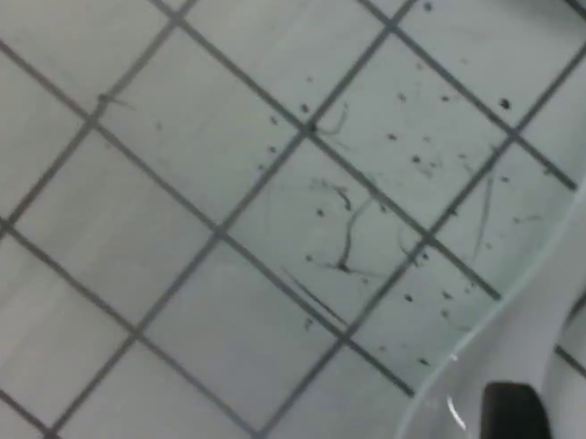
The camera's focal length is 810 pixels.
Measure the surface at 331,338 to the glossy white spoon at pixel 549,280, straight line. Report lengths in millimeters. About 69 millimeters apart.
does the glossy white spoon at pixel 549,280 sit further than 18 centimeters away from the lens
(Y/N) Y
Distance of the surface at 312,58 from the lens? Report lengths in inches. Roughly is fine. Depth: 10 inches.
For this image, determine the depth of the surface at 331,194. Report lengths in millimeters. 245 millimeters from the camera.
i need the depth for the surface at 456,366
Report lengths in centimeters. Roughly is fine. Estimated at 24 centimeters.
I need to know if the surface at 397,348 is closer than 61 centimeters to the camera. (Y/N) Y
